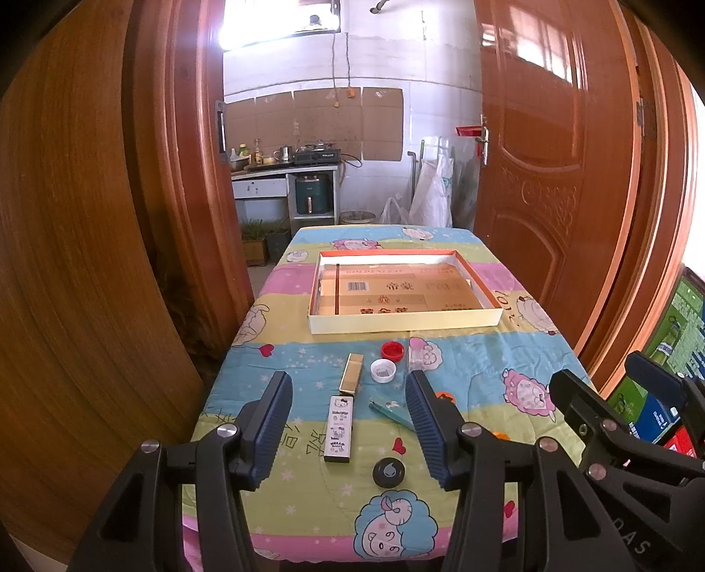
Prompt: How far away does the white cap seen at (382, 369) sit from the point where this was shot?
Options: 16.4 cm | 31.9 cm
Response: 31.9 cm

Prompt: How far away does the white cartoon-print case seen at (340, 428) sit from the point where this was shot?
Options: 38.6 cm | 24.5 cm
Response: 24.5 cm

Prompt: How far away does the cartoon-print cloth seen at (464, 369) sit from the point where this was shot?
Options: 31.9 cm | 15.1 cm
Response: 31.9 cm

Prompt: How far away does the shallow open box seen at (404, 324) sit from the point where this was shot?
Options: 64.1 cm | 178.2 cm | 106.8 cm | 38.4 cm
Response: 38.4 cm

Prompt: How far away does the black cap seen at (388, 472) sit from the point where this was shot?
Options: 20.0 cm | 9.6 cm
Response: 20.0 cm

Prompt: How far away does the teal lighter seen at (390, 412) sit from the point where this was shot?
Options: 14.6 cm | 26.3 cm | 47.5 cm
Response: 26.3 cm

